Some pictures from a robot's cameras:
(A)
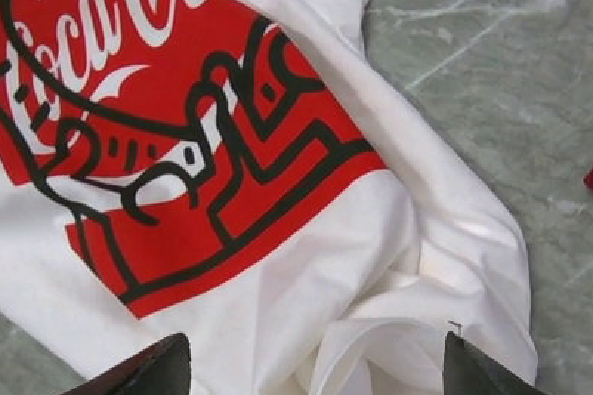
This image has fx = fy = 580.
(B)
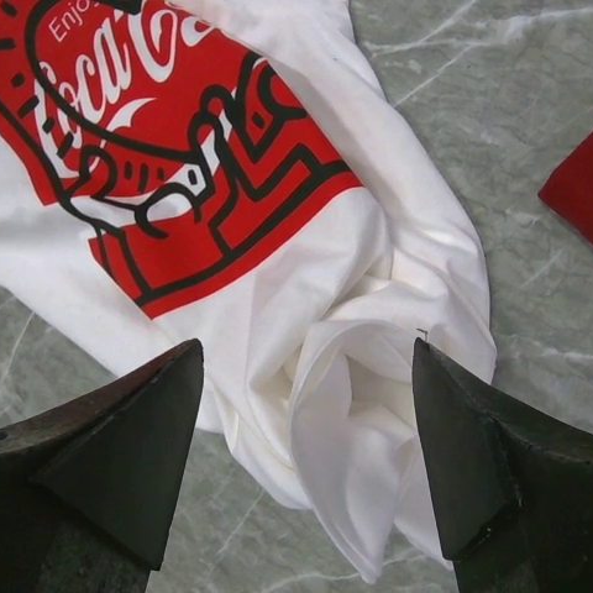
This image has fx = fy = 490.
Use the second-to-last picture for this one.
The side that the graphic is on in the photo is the left.
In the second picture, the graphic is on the left.
